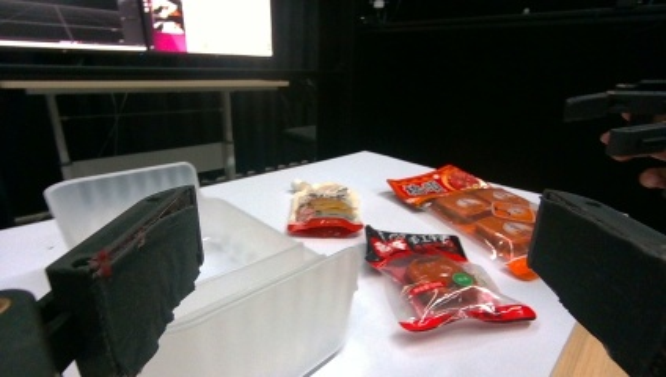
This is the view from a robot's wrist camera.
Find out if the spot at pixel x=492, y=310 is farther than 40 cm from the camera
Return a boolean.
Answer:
False
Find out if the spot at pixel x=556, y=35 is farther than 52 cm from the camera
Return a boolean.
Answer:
True
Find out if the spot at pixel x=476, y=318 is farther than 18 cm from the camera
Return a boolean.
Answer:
True
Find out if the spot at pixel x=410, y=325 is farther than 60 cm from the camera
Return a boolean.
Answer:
False
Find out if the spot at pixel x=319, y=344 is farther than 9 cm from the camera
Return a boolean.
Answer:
True
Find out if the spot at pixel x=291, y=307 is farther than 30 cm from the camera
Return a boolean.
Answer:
False
